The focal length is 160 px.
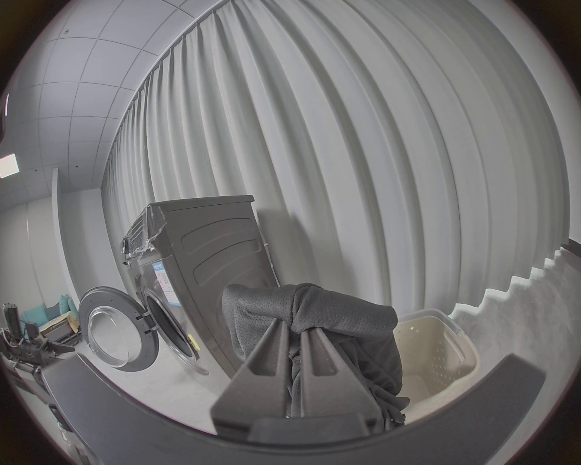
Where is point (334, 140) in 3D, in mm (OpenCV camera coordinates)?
(180, -381, 590)

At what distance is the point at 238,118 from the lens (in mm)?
696

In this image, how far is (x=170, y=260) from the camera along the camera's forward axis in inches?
11.62

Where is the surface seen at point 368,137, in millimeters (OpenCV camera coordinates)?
(308, -379, 537)

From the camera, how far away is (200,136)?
86.7 cm

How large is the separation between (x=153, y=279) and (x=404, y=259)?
2.953ft

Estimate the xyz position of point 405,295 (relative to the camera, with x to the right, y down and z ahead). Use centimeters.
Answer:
(53.5, 29.5, 61.0)

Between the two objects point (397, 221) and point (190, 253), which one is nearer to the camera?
point (190, 253)

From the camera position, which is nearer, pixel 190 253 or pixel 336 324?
pixel 336 324

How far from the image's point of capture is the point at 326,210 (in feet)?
2.375

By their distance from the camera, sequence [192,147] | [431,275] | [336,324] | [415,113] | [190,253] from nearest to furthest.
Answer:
[336,324] → [190,253] → [415,113] → [431,275] → [192,147]

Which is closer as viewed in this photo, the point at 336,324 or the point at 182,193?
the point at 336,324

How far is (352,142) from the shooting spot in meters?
0.563

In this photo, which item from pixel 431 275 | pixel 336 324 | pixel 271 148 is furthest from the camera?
pixel 271 148

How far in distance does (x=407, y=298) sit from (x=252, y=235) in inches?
29.86

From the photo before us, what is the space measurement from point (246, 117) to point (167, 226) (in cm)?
72.3

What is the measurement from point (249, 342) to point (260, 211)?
2.346 feet

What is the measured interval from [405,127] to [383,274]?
63.1 centimetres

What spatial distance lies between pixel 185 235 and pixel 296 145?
585mm

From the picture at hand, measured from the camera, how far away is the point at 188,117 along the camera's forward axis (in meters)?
0.820

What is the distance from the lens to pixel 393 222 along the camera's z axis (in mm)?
585

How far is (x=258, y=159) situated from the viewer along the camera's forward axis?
74.2 centimetres

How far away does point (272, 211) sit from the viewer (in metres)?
0.788
